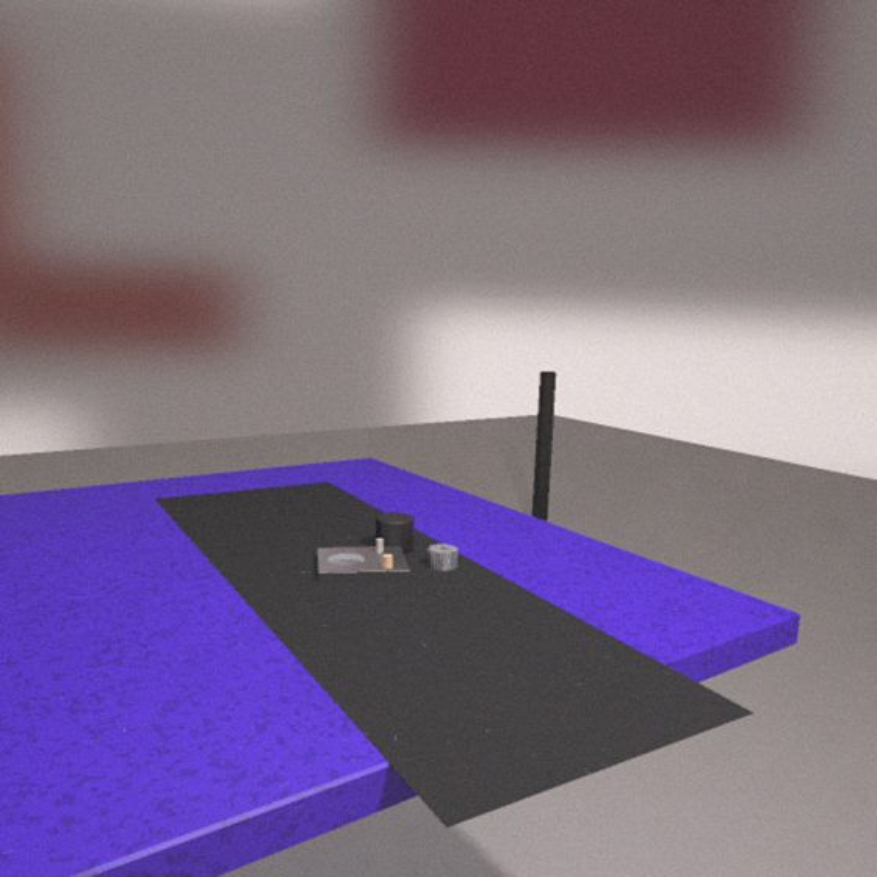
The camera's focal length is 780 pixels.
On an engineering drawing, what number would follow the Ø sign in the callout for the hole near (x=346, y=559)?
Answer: around 0.04 m
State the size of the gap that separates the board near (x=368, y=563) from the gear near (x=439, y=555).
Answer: around 0.02 m
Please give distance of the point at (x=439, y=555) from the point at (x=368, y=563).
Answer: around 0.07 m
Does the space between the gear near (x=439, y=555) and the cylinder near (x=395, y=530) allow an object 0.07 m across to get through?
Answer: nope
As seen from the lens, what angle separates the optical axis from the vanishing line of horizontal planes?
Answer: around 10°
